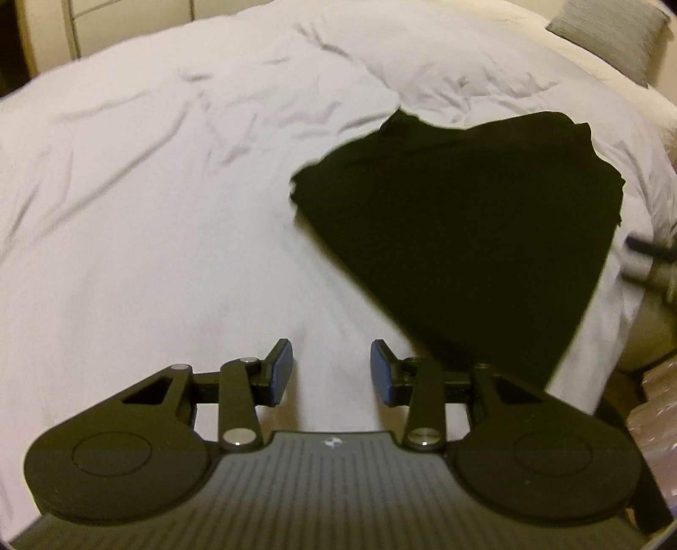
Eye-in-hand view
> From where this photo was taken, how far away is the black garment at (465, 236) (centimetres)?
21.4cm
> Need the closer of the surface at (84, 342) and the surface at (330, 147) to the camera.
the surface at (84, 342)
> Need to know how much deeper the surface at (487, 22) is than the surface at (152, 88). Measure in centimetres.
29.9cm
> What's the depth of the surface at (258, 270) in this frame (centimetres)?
21.1cm
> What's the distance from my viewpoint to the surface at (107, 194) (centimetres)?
26.3cm
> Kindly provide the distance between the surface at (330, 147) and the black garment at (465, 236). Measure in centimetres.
20.4cm
